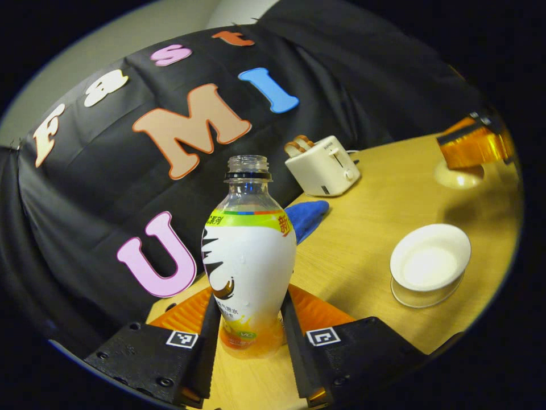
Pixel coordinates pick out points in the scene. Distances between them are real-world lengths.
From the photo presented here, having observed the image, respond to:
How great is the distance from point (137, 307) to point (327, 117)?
3.852ft

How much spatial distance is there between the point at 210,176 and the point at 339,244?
41.8cm

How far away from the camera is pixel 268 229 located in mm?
82

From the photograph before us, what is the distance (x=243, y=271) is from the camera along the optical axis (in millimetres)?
77

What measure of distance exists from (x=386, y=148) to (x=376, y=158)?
0.119m

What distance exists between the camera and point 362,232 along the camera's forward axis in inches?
10.65

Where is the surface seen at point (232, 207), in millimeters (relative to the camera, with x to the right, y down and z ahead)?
(-20, 1, 87)

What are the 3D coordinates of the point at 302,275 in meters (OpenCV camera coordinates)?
(0.049, 0.122, 0.261)

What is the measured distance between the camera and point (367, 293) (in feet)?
0.524

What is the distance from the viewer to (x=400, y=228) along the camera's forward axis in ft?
0.712

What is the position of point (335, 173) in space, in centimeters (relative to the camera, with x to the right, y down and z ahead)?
(15.1, -8.5, 41.3)

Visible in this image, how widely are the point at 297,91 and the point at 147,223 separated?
31.75 inches

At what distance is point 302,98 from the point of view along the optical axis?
0.641m

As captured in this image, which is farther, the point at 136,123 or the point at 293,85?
the point at 293,85

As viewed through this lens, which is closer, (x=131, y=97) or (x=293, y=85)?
(x=131, y=97)

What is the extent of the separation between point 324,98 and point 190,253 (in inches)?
35.59

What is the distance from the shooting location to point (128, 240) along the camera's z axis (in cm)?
42.3

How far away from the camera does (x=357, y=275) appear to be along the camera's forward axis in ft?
0.640

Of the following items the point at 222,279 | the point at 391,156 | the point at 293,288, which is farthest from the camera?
the point at 391,156

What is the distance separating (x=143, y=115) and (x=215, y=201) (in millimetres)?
426

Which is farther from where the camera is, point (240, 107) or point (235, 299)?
point (240, 107)

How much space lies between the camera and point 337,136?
0.743 meters

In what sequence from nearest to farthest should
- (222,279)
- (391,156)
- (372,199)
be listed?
(222,279)
(372,199)
(391,156)
